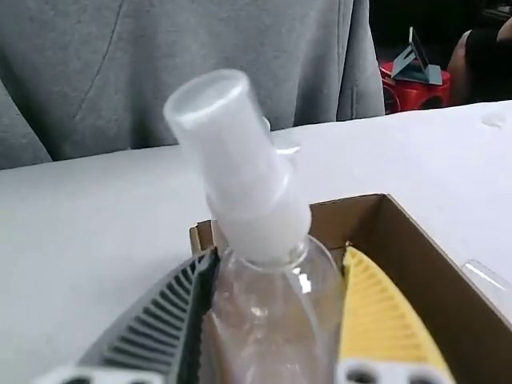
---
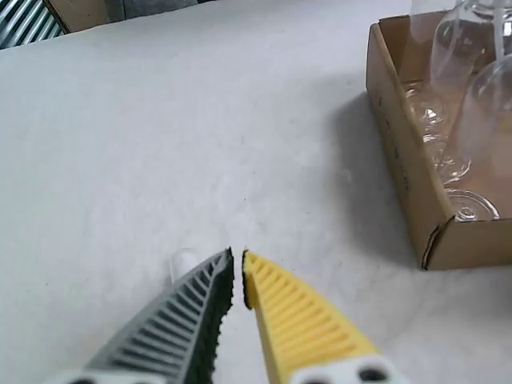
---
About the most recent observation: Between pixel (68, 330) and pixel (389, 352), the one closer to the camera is pixel (389, 352).
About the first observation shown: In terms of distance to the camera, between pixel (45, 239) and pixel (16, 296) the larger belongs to pixel (45, 239).
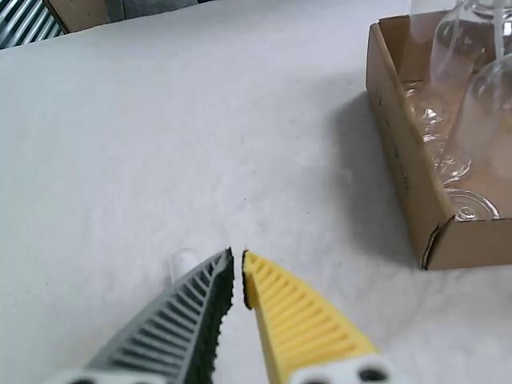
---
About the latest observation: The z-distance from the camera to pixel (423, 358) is 15.7 centimetres.
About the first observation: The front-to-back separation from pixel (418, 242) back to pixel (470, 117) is 29.9 centimetres.
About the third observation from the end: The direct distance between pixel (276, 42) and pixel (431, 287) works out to 31.2 centimetres.
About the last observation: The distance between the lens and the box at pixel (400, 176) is 20.4 centimetres.
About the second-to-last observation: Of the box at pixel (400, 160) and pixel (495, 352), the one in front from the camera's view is pixel (495, 352).
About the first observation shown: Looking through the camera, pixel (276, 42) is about 42.0 centimetres away.
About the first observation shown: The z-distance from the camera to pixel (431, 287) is 23.6 centimetres.
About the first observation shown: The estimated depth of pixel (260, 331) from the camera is 11.0 centimetres.
